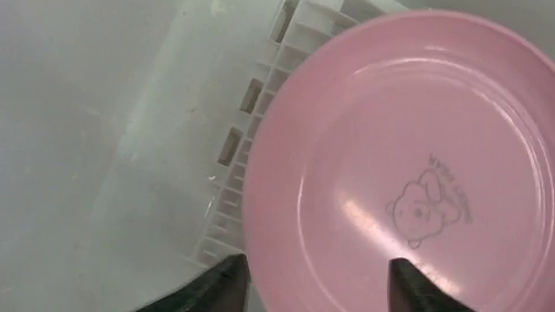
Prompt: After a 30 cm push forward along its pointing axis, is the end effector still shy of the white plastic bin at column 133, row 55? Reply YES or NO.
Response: NO

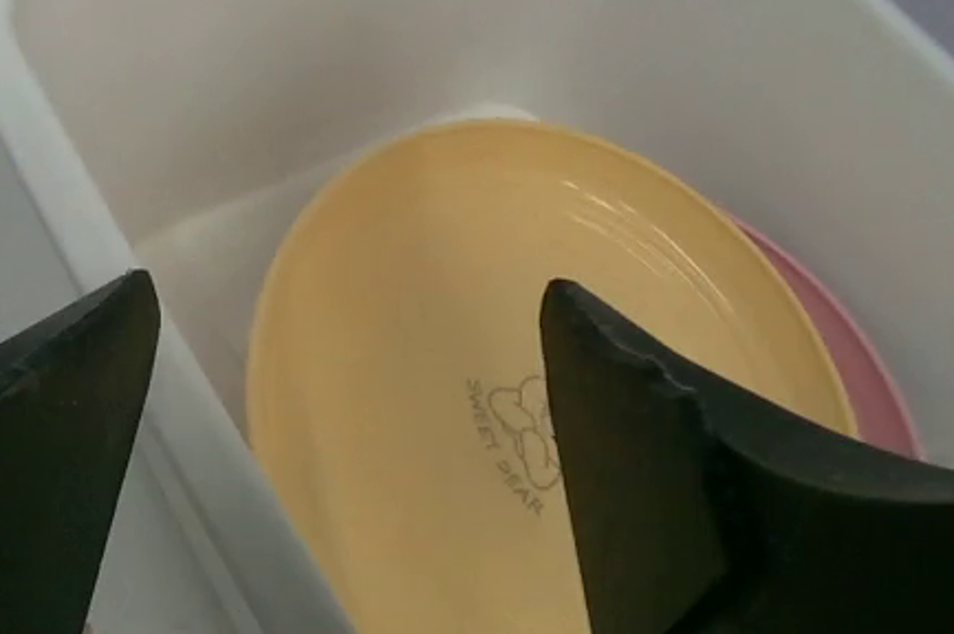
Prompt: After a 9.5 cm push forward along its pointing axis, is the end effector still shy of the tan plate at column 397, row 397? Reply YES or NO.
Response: NO

